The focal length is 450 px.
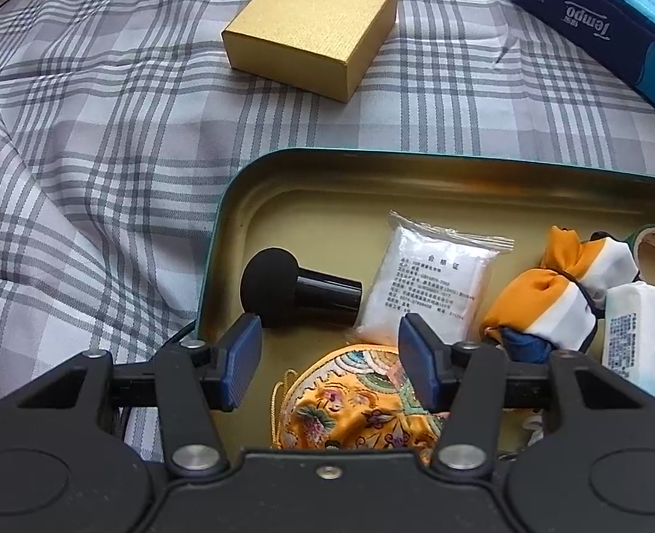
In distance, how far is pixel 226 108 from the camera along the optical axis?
26.4 centimetres

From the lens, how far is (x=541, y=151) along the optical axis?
0.25 metres

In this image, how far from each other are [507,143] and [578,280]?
0.10 meters

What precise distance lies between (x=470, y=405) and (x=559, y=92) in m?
0.27

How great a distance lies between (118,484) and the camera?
5.3 centimetres

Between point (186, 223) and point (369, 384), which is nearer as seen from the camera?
point (369, 384)

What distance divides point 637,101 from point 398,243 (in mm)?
220

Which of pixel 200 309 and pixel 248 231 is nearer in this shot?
pixel 200 309

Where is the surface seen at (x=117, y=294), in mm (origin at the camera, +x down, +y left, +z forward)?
(18, 117, 234)

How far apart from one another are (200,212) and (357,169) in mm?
93

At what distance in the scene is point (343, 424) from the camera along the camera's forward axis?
0.17 metres

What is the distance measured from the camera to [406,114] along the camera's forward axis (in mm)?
258

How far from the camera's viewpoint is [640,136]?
24.7 centimetres

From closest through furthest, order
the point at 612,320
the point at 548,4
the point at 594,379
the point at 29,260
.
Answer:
the point at 594,379 < the point at 612,320 < the point at 29,260 < the point at 548,4

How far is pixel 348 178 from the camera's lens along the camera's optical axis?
0.24m

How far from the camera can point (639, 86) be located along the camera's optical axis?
9.89 inches

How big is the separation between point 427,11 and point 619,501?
327 mm

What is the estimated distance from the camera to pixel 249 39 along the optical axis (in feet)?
0.80

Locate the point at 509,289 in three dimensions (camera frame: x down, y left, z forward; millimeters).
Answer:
(12, -86, 202)

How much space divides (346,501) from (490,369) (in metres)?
0.05

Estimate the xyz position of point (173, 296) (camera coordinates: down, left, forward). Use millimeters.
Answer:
(18, 87, 246)

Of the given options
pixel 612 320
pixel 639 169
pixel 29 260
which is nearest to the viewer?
pixel 612 320

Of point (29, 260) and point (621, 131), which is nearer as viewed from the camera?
point (29, 260)
